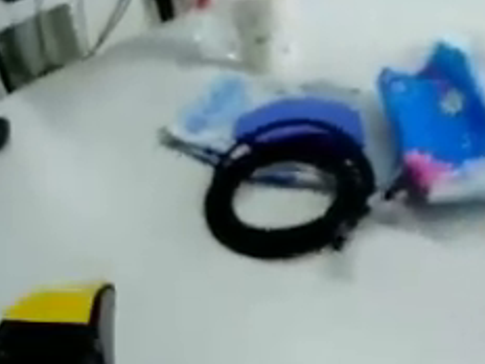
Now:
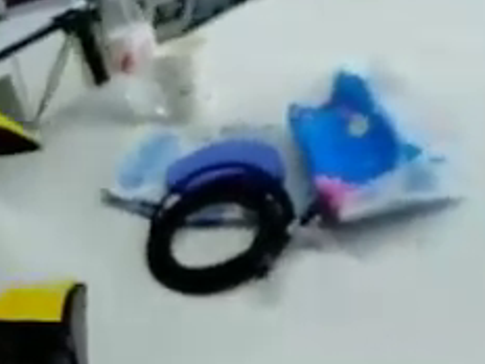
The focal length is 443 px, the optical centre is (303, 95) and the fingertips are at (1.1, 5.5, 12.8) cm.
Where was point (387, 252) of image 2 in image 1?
[467, 239]
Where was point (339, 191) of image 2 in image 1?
[430, 169]
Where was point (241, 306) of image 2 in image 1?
[303, 276]
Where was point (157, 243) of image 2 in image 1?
[218, 196]
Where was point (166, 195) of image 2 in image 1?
[234, 145]
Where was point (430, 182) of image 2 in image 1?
out of view
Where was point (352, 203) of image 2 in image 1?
[442, 185]
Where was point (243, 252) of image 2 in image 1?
[315, 218]
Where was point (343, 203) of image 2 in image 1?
[433, 183]
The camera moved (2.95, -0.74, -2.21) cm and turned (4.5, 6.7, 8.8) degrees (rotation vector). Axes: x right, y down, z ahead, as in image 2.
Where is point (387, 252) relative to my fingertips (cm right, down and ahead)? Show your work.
In image 1: (467, 239)
Lens distortion: too large to triangulate
Depth: about 26.3 cm
Right of the camera: about 5.3 cm
Down from the camera: about 9.8 cm
From the fingertips = (right, down, depth) - fingertips = (5.3, 9.8, 26.3) - (1.1, 5.5, 12.8) = (4.2, 4.3, 13.5) cm
Would closing now pinch that exact spot? no
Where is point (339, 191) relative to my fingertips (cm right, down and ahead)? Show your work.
In image 1: (430, 169)
Lens distortion: too large to triangulate
Depth: about 27.6 cm
Right of the camera = (x - centre x) * depth / focal length = (339 - 303) * 27.6 / 443 = 2.2 cm
Down from the camera = (y - centre y) * depth / focal length = (191 - 95) * 27.6 / 443 = 6.0 cm
From the fingertips = (right, down, depth) - fingertips = (2.2, 6.0, 27.6) - (1.1, 5.5, 12.8) = (1.1, 0.5, 14.8) cm
Would closing now pinch that exact spot? no
